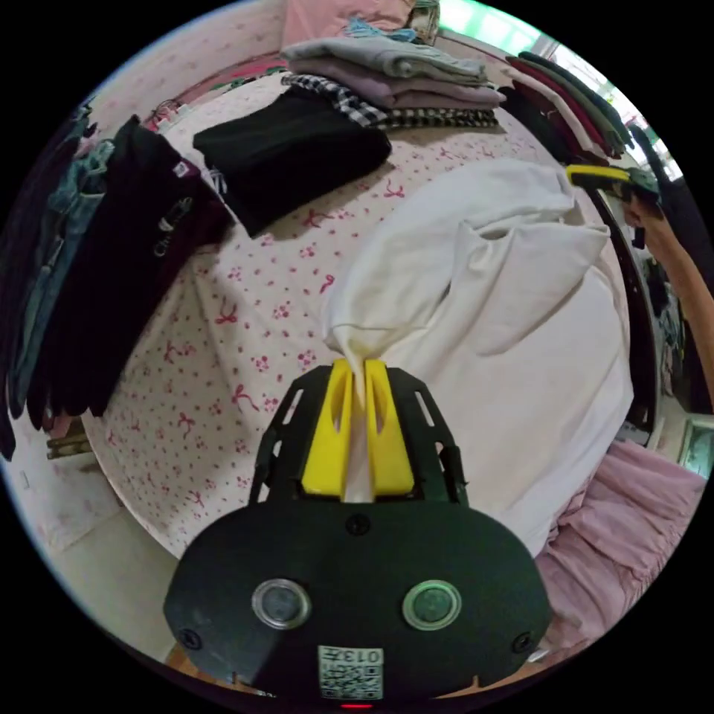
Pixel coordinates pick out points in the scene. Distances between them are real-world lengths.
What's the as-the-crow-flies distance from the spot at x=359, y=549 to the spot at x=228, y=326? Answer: Close to 8.5 in.
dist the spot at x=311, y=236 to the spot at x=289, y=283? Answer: Best guess: 2.2 in.
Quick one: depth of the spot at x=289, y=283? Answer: About 7.5 in.
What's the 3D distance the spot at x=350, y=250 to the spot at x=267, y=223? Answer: Estimated: 4.0 in.
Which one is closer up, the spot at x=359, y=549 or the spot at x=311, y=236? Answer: The spot at x=359, y=549 is nearer the lens.
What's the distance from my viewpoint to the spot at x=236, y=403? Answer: Close to 7.5 in.
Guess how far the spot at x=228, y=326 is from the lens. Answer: Looks like 7.4 in.
